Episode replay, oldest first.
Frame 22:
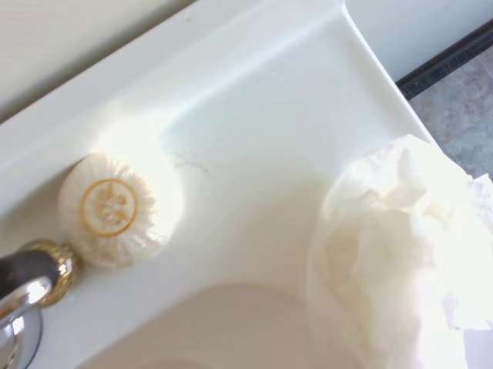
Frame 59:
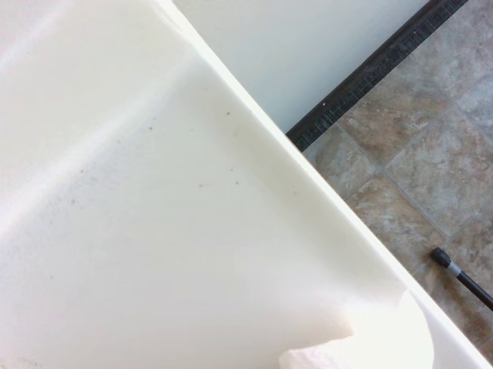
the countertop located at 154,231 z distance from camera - 147 mm
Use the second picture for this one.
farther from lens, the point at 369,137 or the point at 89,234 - the point at 369,137
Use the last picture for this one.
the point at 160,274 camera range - 147 mm
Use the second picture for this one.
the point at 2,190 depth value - 142 mm
